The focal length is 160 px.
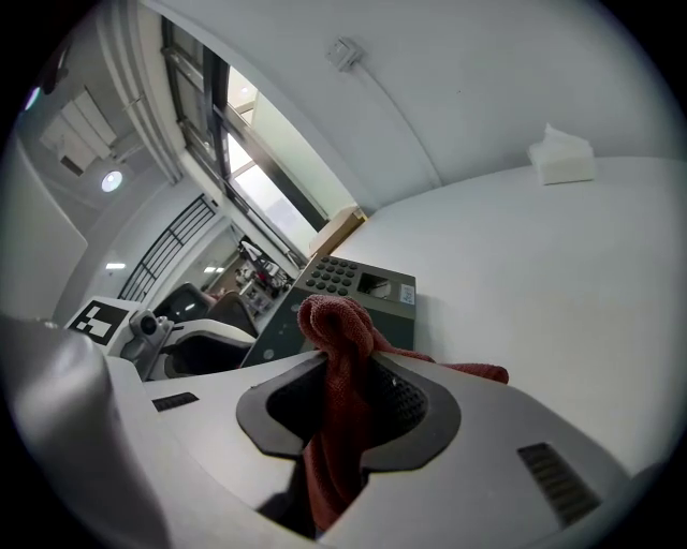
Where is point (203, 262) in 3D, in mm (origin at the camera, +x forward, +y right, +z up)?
(3342, -3709, 287)

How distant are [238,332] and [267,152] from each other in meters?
1.74

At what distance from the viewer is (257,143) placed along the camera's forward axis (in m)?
1.16

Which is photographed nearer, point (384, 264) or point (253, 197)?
point (384, 264)

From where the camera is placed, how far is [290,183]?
4.508ft

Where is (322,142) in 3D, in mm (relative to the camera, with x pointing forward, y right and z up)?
(530, -100, 517)

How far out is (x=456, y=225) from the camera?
0.809ft

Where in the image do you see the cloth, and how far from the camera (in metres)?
[334,322], 0.095 metres

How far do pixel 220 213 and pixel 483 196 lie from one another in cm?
483.4

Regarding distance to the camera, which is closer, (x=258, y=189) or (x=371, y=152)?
(x=371, y=152)

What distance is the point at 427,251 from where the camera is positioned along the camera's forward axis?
25.6 cm

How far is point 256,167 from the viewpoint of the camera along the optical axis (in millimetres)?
2349

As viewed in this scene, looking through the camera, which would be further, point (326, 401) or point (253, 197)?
point (253, 197)

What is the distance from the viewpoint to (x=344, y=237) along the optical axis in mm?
660

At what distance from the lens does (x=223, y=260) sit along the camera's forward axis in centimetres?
354.3

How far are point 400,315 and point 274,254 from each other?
3.70 meters

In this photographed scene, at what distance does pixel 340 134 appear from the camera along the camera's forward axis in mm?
475

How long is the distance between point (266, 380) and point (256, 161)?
1.88m
